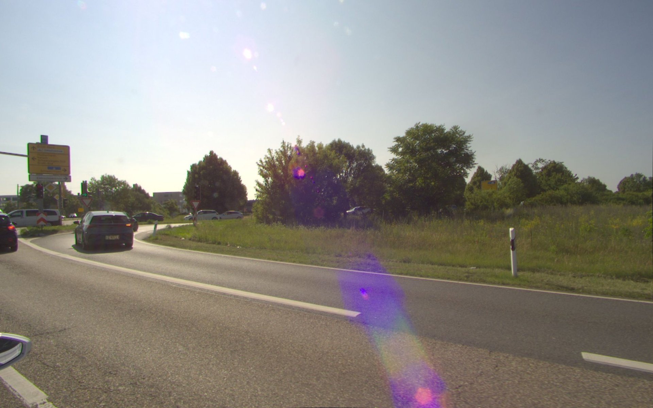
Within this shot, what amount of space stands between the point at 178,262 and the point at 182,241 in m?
8.01

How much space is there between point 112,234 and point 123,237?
1.38 feet

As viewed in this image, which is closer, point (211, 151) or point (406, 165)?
point (406, 165)

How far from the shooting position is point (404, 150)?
33.1 m

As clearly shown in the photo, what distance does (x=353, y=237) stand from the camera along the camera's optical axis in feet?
49.1

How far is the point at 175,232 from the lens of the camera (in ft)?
69.1

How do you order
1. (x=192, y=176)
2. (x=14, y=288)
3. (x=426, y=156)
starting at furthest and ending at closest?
1. (x=192, y=176)
2. (x=426, y=156)
3. (x=14, y=288)

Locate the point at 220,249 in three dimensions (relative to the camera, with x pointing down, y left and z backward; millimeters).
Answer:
(1505, 4246, -13283)

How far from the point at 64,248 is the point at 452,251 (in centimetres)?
1539

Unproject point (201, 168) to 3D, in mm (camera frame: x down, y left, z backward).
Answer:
(-6308, 19450, -51975)

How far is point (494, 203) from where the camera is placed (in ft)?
125

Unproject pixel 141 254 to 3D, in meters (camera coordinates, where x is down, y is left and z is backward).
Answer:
(1.51, 6.63, -11.97)

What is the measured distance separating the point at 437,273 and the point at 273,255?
5709 mm

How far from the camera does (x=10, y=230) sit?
12.9 m

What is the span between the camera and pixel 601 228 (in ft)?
54.9

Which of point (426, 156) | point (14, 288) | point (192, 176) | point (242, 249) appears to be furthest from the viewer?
point (192, 176)

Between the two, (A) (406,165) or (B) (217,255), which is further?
(A) (406,165)

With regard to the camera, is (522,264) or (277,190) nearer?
(522,264)

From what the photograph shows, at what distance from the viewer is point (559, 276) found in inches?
325

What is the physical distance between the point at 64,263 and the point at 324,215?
18756 mm

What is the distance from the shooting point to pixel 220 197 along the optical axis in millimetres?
51098

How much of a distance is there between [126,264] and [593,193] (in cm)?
5830

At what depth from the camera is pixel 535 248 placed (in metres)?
11.4
